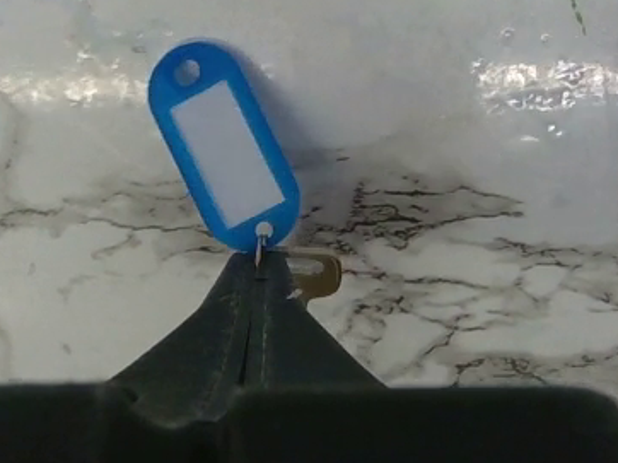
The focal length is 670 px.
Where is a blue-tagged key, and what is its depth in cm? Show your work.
Position in the image: (226, 151)
Endpoints: (174, 48), (273, 245)
Span in the image = √((273 − 174)² + (245 − 48)²) = 220 px
Actual span ≈ 4.9 cm
Distance from the camera = focal length × actual span ÷ span in the image = 670 × 4.9 ÷ 220 = 14.9 cm
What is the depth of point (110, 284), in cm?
18.8
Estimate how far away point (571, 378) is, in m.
0.18
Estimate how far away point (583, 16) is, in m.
0.14
